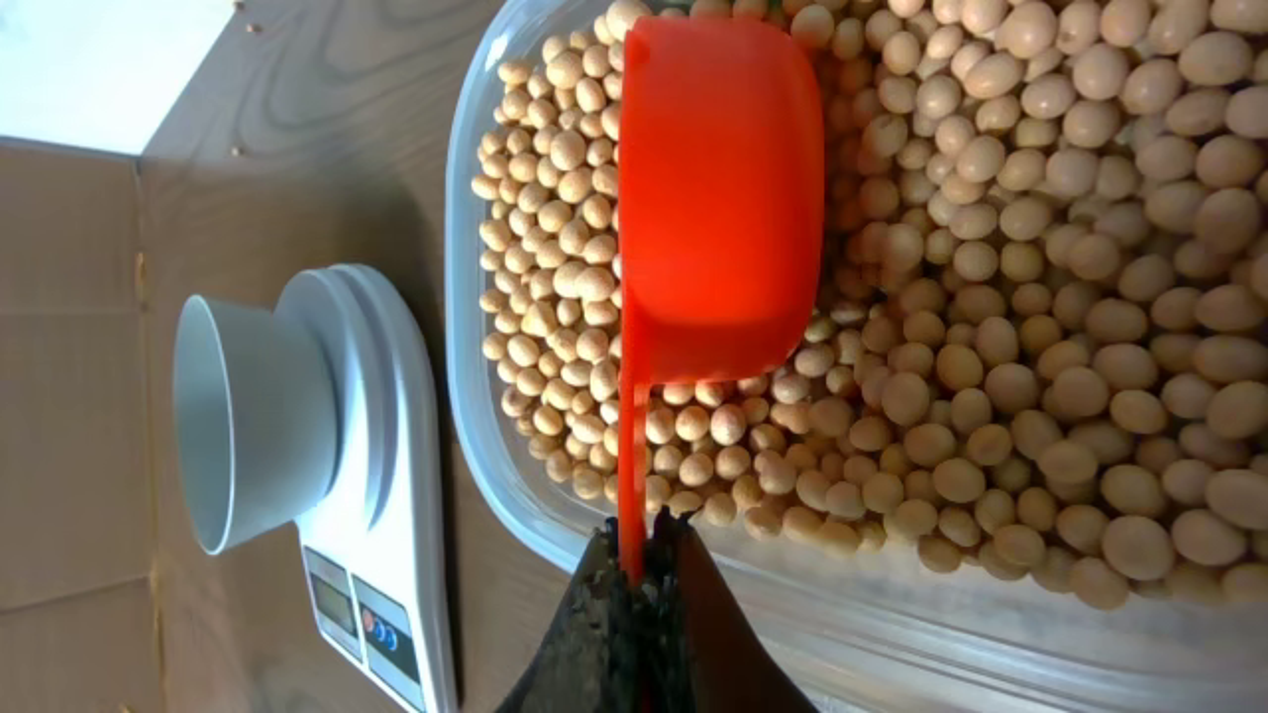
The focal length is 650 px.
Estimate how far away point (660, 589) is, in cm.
7.8
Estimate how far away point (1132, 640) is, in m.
0.121
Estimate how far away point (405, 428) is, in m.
0.284
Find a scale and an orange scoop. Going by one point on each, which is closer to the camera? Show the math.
Scale: at (371, 527), depth ≈ 30.8 cm
Orange scoop: at (720, 179), depth ≈ 8.9 cm
Compare the depths: 8.9 < 30.8
Closer to the camera: orange scoop
